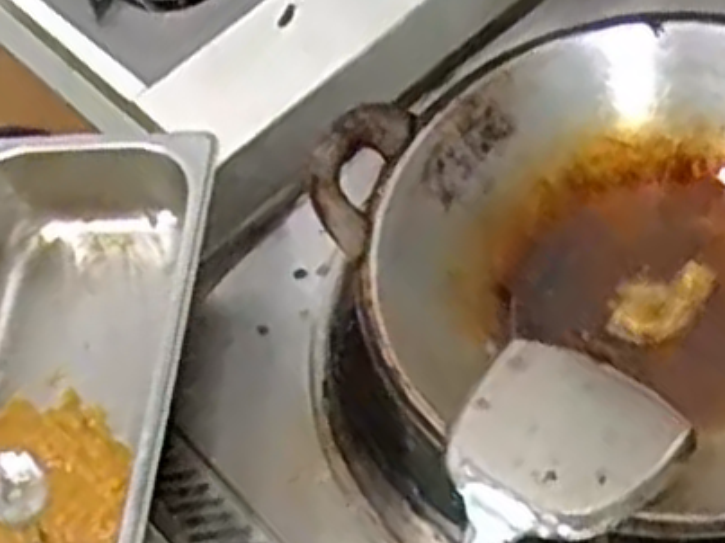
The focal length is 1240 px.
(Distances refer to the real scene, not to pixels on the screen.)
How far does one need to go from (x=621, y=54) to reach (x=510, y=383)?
23.7cm

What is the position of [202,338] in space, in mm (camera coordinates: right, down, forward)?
(-107, 45, 831)

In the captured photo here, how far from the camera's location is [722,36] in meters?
0.76

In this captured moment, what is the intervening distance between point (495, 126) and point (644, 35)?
0.11 meters

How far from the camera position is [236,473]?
78.6cm

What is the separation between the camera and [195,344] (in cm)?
83.3

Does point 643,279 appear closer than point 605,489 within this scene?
No

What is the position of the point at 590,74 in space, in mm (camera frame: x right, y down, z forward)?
(142, -121, 774)

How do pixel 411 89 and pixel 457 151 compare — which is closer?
pixel 457 151

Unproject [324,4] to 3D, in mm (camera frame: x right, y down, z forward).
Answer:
(-31, -223, 1058)

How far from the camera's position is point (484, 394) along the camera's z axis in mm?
650

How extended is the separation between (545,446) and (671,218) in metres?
0.21

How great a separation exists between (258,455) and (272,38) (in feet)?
1.32

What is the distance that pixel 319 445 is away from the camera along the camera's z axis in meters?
0.79

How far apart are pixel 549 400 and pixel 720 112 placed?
0.23 m

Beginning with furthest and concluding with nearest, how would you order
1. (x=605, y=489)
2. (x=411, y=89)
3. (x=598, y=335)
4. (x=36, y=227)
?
(x=411, y=89) > (x=36, y=227) > (x=598, y=335) > (x=605, y=489)

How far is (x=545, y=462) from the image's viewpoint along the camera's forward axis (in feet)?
2.05

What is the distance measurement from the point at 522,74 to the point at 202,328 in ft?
0.88

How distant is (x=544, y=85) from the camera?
77.6 cm

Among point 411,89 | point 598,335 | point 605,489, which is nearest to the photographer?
point 605,489

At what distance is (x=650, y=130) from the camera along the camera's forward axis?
77.5cm

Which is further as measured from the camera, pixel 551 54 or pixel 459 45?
pixel 459 45

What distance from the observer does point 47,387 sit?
778mm
